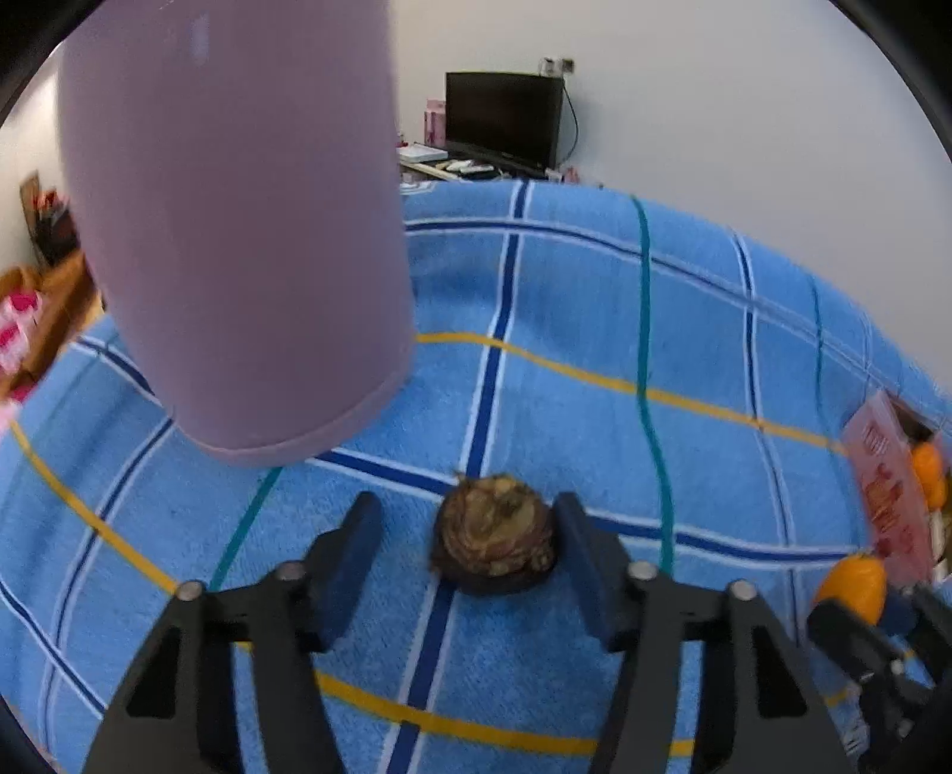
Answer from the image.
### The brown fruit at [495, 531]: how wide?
3.8 centimetres.

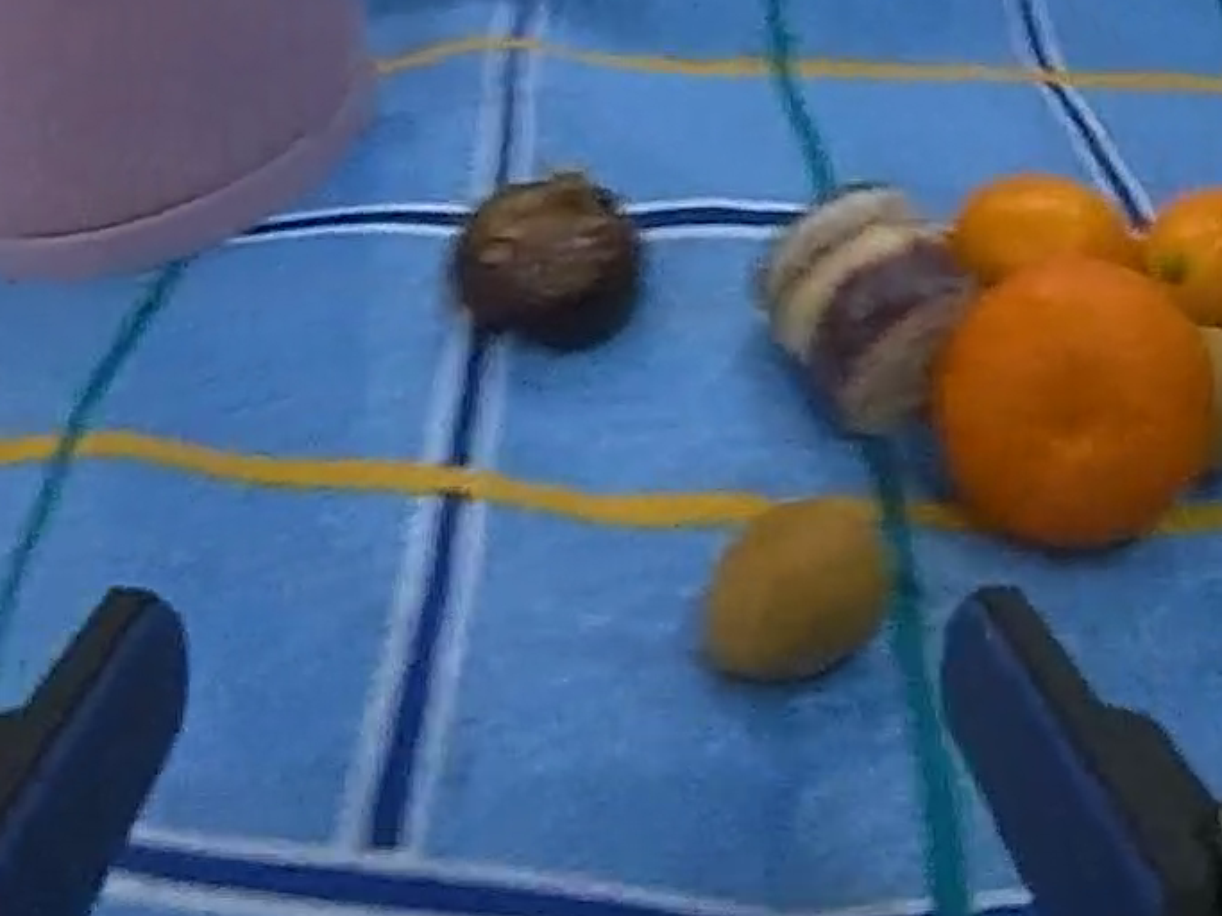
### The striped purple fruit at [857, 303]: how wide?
3.5 centimetres.

